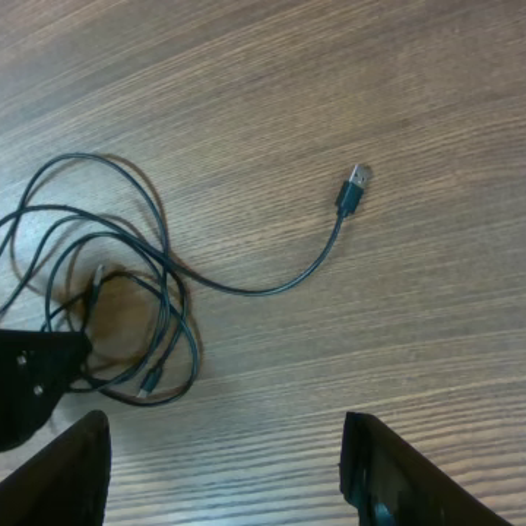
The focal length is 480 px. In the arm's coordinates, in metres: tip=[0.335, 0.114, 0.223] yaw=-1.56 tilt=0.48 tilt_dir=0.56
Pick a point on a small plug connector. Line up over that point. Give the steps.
Small plug connector: at (352, 187)
Going straight down, the gripper lands at: (325, 306)
Offset right in the picture ≈ 0.018 m
Offset up in the picture ≈ 0.078 m
Picture right, in the arm's axes = (cos(yaw), sin(yaw)) = (cos(-1.56), sin(-1.56)) = (0.011, -1.000)
Picture up, in the arm's axes = (-sin(yaw), cos(yaw)) = (1.000, 0.011)
Move = offset right × picture right + offset up × picture up = 0.018 × (0.011, -1.000) + 0.078 × (1.000, 0.011) = (0.078, -0.017) m
Target = tip + move = (0.335, 0.114) + (0.078, -0.017) = (0.413, 0.097) m
Distance to move = √(0.078² + (-0.017)²) = 0.080 m
Lined up already (within 0.02 m)? 0.080 ≥ 0.02, so no
